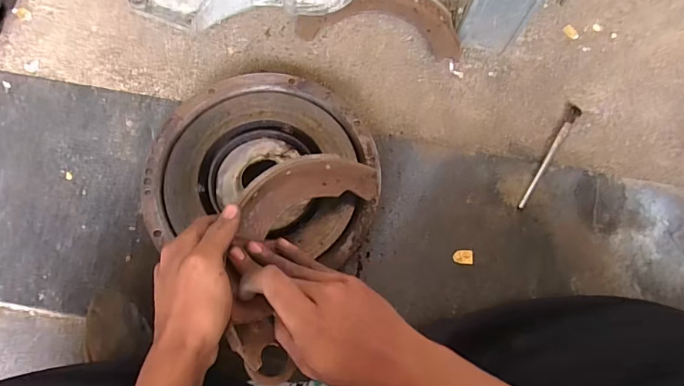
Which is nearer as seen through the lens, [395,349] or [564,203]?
[395,349]

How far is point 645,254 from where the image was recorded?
0.54 meters

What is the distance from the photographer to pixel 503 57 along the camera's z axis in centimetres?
60.5

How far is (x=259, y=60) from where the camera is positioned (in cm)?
60.8

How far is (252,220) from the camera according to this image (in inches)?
15.99

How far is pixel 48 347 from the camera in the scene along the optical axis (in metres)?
0.50

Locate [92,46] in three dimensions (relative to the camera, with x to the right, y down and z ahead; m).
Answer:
(-0.358, -0.210, 0.613)

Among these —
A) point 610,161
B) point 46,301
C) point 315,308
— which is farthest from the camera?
point 610,161

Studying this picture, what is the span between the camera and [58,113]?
57.4cm

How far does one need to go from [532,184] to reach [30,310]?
62.9 cm

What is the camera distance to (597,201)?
0.56m

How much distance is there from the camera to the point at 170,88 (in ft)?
1.95

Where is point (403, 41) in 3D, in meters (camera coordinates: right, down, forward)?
(0.088, -0.218, 0.618)

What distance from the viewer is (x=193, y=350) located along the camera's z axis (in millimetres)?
308

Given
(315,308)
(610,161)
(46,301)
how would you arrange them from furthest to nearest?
(610,161) > (46,301) > (315,308)

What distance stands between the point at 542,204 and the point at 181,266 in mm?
443

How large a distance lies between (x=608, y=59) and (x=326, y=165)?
458 millimetres

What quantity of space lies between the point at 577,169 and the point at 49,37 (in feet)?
2.49

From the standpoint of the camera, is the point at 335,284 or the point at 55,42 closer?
the point at 335,284

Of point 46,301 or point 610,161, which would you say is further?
point 610,161

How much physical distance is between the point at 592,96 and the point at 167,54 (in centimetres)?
60.1

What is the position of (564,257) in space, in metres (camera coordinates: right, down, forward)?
(0.272, 0.079, 0.535)

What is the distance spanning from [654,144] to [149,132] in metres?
0.68
